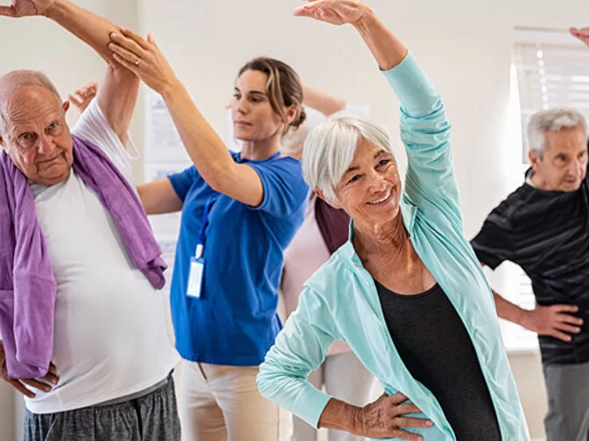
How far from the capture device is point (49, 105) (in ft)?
6.16

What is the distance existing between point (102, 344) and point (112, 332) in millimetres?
37

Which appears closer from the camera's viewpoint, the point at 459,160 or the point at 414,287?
the point at 414,287

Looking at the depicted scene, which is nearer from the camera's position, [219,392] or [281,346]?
[281,346]

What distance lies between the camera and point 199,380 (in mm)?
2325

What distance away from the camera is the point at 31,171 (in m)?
1.89

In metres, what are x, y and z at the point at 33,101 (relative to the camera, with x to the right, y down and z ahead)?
(-0.66, -0.30, 1.86)

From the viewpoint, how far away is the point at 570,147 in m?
2.89

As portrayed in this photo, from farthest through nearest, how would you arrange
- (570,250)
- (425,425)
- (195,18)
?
(195,18), (570,250), (425,425)

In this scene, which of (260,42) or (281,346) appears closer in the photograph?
(281,346)

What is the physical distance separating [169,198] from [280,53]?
140 cm

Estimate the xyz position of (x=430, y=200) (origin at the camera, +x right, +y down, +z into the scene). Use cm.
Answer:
(30, -4, 164)

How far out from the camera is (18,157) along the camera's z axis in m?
1.88

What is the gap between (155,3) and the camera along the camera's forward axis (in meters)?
3.47

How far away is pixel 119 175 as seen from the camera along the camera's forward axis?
6.65 ft

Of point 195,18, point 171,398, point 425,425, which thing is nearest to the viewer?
point 425,425

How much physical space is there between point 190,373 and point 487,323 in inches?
44.4

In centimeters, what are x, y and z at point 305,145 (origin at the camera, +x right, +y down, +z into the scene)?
(2, -17, 164)

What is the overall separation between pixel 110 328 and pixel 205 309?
43 cm

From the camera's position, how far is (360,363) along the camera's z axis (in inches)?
111

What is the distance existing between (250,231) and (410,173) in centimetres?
75

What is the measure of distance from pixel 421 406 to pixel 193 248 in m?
1.05

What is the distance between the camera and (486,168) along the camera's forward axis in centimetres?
392
